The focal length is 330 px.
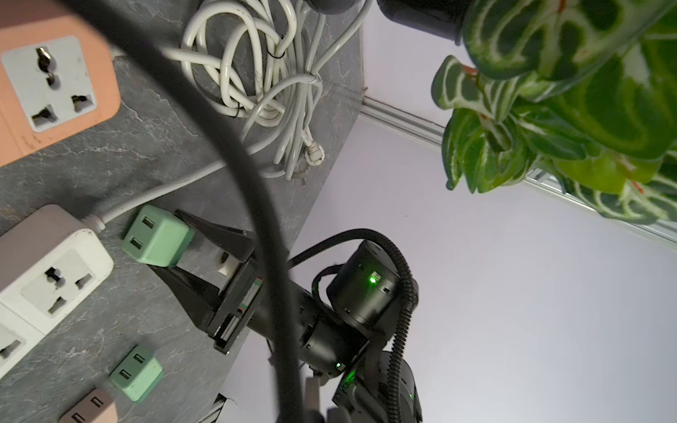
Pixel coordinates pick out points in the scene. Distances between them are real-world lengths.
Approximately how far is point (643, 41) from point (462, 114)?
0.227 ft

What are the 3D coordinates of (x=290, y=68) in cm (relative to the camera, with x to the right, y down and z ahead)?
(-5.0, -13.3, 34.1)

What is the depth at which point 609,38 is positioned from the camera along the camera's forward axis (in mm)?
104

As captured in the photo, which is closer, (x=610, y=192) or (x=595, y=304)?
(x=610, y=192)

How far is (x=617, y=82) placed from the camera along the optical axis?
4.68 inches

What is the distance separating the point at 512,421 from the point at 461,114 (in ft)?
2.343

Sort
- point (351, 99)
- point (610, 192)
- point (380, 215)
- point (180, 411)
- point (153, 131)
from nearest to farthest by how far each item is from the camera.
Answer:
1. point (610, 192)
2. point (153, 131)
3. point (180, 411)
4. point (351, 99)
5. point (380, 215)

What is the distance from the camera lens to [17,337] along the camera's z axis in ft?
0.542

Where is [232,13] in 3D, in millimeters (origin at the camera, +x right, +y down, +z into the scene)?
(-87, -149, 273)

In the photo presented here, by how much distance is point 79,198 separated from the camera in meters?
0.203

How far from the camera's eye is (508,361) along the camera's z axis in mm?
694

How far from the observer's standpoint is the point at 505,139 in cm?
16.7

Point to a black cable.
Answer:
[234, 152]

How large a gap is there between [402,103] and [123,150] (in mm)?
634

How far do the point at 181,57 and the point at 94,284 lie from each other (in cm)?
15.7

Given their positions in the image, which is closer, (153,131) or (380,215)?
(153,131)

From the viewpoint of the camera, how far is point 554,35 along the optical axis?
0.111 meters

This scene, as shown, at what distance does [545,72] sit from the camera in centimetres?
10.7
